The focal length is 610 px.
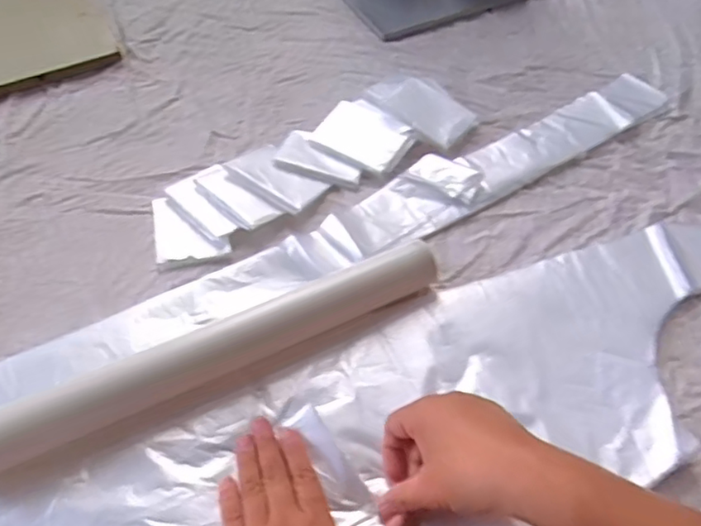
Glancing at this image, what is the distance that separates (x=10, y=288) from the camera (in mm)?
506

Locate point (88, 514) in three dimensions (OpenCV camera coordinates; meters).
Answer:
(-0.167, 0.160, 0.390)

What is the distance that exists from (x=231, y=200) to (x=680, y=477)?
409 mm

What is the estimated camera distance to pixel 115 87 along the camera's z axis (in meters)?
0.674

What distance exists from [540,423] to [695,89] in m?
0.449

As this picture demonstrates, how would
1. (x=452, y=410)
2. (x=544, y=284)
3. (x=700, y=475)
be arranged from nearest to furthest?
(x=452, y=410), (x=700, y=475), (x=544, y=284)

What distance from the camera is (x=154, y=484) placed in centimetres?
40.3

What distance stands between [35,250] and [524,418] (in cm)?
42.5

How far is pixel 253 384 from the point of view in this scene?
45.4 cm

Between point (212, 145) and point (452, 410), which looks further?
point (212, 145)

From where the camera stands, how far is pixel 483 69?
0.694 m

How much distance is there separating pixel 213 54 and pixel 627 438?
579 mm

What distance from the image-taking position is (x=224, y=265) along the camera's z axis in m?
0.529

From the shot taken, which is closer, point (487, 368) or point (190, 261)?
point (487, 368)

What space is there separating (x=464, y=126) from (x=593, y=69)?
0.621ft

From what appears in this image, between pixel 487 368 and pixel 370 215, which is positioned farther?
pixel 370 215

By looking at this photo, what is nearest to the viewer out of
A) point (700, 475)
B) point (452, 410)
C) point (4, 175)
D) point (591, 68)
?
point (452, 410)

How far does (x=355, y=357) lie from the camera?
0.460m

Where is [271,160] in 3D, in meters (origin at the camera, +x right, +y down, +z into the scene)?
(-0.075, -0.097, 0.582)

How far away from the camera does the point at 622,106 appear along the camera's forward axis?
0.628m

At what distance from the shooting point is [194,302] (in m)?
0.490

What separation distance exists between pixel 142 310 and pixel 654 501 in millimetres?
373

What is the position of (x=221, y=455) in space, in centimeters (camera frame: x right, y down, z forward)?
(-8.8, 13.1, 41.8)
